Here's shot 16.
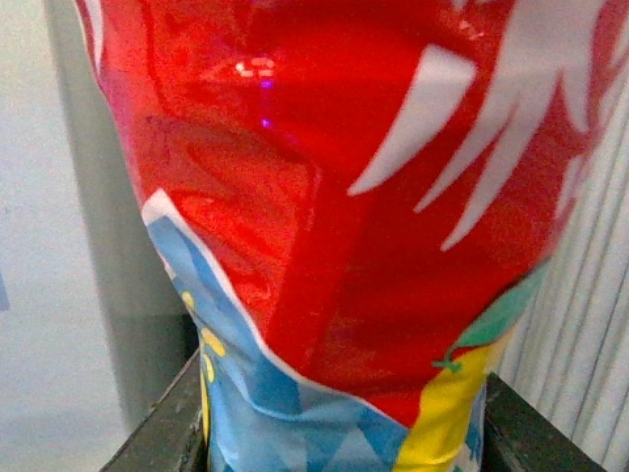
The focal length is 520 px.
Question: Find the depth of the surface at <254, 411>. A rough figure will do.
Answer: 6 cm

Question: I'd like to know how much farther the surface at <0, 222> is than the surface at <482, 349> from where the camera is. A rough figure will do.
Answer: 17 cm

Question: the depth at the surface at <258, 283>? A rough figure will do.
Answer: 6 cm

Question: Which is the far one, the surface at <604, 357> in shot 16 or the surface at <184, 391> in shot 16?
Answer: The surface at <604, 357> in shot 16

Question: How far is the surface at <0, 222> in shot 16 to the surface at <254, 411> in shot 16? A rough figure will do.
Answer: 22 cm

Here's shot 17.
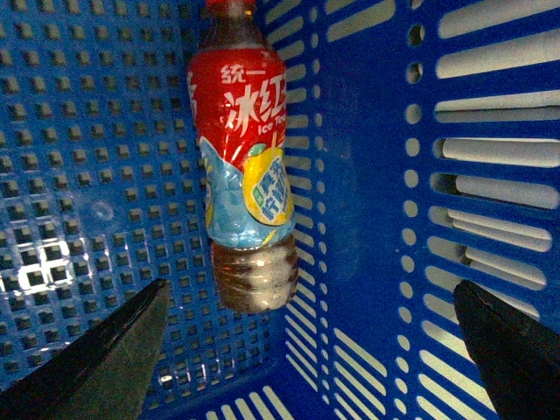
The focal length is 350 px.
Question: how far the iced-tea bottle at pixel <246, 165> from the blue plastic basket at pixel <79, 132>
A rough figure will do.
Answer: 11 cm

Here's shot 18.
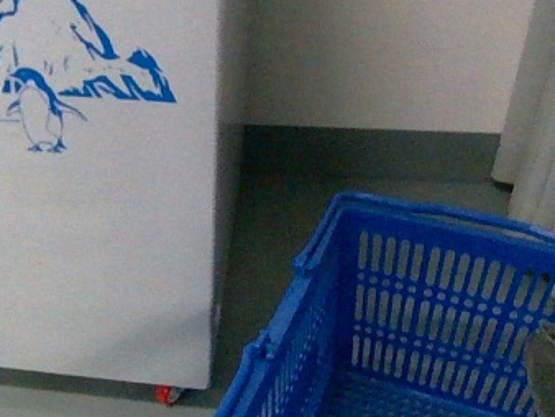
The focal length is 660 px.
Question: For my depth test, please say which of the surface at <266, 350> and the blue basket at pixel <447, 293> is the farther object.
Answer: The blue basket at pixel <447, 293>

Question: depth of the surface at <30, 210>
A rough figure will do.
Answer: 64 cm

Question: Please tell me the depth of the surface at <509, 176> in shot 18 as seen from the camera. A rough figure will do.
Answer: 121 cm

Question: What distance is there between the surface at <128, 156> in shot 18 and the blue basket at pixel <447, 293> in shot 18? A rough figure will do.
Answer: 39 cm

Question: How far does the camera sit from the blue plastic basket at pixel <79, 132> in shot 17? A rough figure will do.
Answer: 22 cm

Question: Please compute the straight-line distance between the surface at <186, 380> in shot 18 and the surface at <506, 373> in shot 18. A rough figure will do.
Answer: 37 cm

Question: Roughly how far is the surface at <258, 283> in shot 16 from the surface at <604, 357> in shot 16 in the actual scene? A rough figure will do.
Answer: 60 cm

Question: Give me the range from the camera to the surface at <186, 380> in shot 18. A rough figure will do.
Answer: 77 cm

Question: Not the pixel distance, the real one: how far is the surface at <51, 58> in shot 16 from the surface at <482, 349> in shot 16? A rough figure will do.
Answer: 22 cm

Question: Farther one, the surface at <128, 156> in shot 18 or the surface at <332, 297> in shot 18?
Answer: The surface at <332, 297> in shot 18

